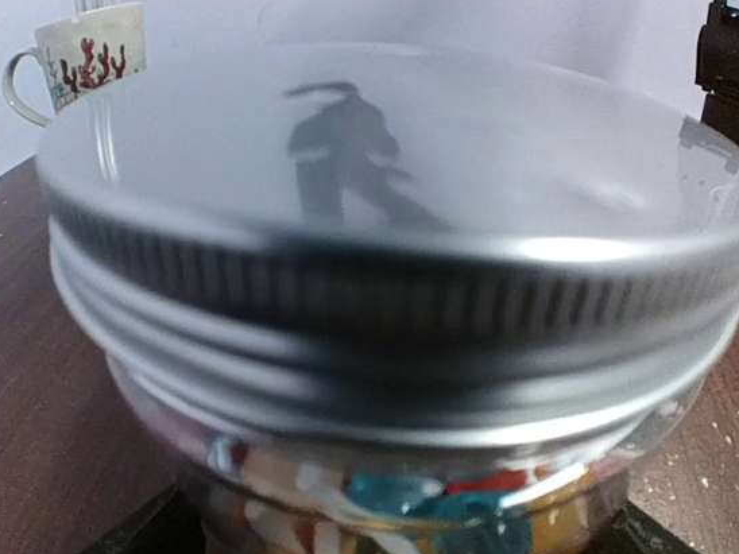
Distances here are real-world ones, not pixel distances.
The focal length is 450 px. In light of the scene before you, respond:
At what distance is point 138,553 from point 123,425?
8.2 cm

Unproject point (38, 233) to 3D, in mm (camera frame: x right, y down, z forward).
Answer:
(-234, -31, 261)

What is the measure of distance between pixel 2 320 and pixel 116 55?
211 millimetres

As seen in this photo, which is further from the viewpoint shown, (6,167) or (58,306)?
(6,167)

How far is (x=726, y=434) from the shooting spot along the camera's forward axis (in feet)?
0.386

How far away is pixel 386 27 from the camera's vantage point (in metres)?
0.505

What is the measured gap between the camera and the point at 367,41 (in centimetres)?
51.7

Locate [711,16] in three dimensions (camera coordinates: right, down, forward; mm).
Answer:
(276, -214, 254)

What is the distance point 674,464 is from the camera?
113 millimetres

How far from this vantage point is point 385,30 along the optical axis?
19.96 inches

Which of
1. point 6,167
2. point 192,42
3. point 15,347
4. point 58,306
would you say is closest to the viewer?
point 15,347

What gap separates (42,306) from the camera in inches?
7.57

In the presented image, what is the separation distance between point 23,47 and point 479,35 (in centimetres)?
57.4

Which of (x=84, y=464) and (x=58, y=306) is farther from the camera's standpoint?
(x=58, y=306)

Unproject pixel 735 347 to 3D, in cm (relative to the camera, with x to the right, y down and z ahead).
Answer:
(16.0, 3.0, 15.2)

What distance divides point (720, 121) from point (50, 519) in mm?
498

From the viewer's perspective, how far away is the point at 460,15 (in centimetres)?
48.6

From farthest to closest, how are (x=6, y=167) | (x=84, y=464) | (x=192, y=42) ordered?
(x=192, y=42), (x=6, y=167), (x=84, y=464)

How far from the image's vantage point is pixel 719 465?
0.109 meters

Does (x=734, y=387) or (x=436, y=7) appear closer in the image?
(x=734, y=387)

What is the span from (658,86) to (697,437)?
56.2 cm

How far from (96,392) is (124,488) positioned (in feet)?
0.154

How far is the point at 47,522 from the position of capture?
0.102 metres
